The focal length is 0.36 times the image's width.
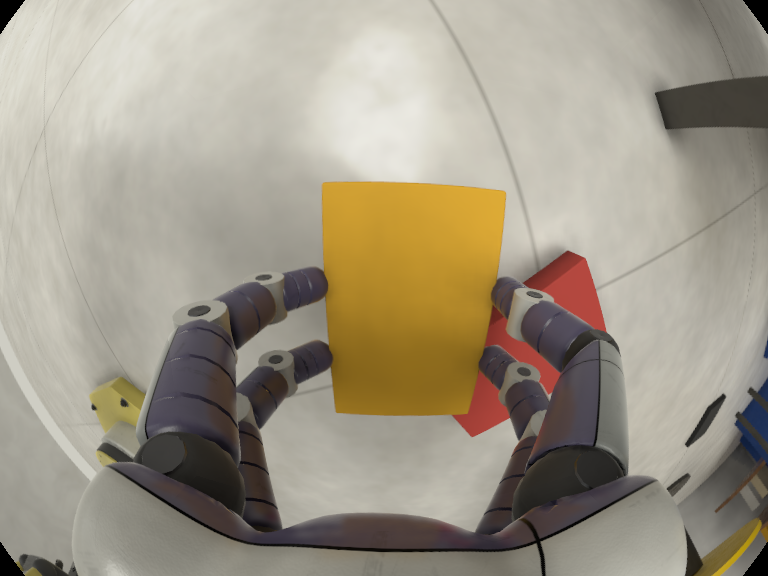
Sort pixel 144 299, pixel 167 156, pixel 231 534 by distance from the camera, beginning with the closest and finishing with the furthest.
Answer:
pixel 231 534, pixel 167 156, pixel 144 299

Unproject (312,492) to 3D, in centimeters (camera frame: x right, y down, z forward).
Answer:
(-16.1, 46.1, 49.3)

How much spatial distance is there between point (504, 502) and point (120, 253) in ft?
1.840

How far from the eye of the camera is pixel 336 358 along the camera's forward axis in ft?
0.676

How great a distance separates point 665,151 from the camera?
224mm

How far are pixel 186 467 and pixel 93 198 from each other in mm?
566

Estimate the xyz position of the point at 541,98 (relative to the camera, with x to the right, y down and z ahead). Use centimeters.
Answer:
(18.0, -21.7, 22.9)

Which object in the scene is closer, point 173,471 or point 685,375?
point 173,471

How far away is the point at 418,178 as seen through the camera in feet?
0.895

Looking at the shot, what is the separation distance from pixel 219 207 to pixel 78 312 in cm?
55.2

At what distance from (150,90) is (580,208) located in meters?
0.610

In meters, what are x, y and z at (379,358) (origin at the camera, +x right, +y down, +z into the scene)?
(-0.003, 0.053, 0.205)

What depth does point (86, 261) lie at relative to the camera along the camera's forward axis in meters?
0.320

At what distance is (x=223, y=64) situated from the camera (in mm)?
222

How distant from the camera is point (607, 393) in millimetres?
61

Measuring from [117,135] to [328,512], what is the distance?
35.63 inches

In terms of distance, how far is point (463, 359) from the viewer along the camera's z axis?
205 mm

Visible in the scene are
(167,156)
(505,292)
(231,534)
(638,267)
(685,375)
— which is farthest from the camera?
(685,375)

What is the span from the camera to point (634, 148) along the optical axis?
0.764 feet

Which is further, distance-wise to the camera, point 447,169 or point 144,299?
point 144,299

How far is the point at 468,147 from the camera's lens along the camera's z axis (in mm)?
258

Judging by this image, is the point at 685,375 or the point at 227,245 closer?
the point at 227,245

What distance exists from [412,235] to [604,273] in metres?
0.312
